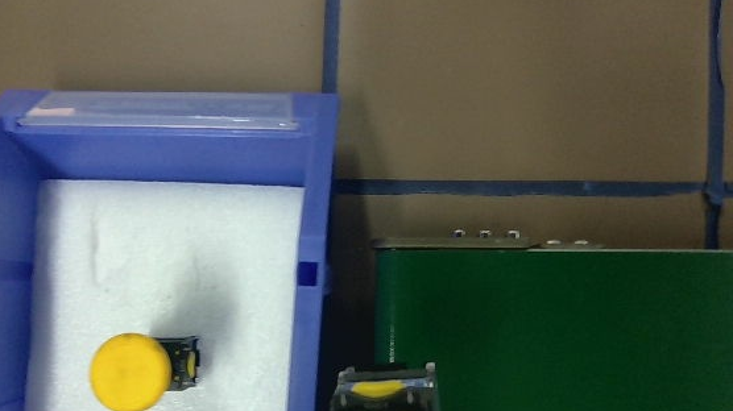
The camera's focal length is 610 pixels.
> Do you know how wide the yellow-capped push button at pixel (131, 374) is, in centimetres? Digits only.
3.8
